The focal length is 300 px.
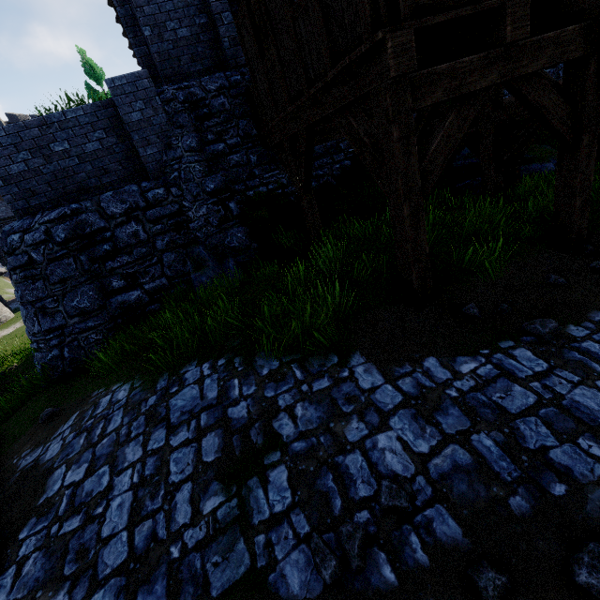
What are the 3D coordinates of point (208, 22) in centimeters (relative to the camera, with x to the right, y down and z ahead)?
(-243, -739, 798)

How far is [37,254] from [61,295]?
1.03m

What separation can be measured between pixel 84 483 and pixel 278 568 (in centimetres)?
245

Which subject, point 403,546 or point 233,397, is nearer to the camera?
point 403,546

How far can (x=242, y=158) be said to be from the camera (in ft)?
27.6

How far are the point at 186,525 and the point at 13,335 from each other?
2674 centimetres

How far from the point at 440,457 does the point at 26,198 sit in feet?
32.8

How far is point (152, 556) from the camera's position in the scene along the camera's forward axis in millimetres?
2473

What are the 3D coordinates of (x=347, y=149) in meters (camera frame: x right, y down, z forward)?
(1.48, -4.70, 9.37)

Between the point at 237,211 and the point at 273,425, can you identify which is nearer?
the point at 273,425

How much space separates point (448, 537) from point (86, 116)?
1002 centimetres

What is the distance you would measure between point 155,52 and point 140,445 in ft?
31.1

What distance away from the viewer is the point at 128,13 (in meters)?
8.73

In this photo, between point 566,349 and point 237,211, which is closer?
point 566,349

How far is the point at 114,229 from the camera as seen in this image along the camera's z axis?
7.48 metres

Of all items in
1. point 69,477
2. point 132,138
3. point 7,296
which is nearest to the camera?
point 69,477

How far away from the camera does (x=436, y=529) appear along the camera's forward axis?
209 cm

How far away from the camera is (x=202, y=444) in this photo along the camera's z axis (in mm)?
3131

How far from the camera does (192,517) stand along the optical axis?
8.54 ft

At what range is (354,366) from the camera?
3.40 meters

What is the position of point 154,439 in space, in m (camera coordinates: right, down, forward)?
(-1.64, 1.57, 3.38)

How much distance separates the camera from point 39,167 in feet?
23.8

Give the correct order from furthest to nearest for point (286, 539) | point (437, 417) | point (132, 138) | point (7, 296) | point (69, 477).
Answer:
point (7, 296) > point (132, 138) > point (69, 477) > point (437, 417) > point (286, 539)
